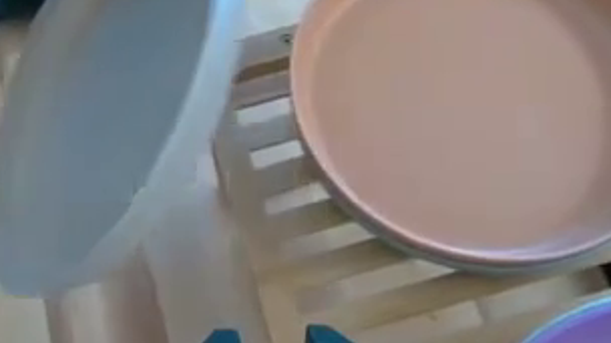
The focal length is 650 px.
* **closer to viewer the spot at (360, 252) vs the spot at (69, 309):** the spot at (360, 252)
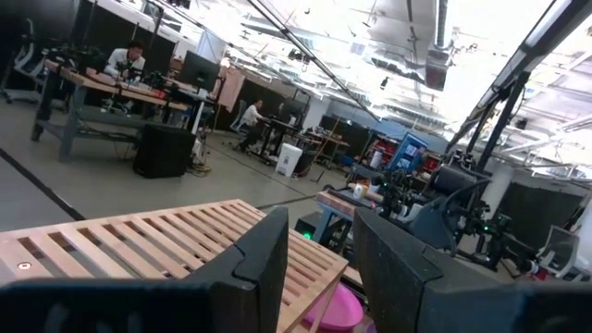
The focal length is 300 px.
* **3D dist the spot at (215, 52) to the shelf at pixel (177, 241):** 549.5 centimeters
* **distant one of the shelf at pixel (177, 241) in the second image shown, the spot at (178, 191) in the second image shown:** the spot at (178, 191) in the second image shown
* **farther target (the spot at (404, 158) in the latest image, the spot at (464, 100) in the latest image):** the spot at (464, 100) in the latest image
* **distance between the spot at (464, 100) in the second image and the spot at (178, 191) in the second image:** 448.7 centimeters
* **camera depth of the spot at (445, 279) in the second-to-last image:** 31.9 centimeters
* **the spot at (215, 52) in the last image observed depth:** 526.9 centimeters
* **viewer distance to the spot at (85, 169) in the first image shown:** 27.7 centimeters
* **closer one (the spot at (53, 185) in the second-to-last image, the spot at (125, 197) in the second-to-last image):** the spot at (125, 197) in the second-to-last image
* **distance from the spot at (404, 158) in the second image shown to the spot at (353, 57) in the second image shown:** 281.5 centimeters
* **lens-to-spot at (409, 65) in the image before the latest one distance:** 35.0 centimeters
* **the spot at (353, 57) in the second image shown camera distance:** 515.8 centimeters
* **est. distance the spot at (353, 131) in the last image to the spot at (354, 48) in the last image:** 140.5 centimeters
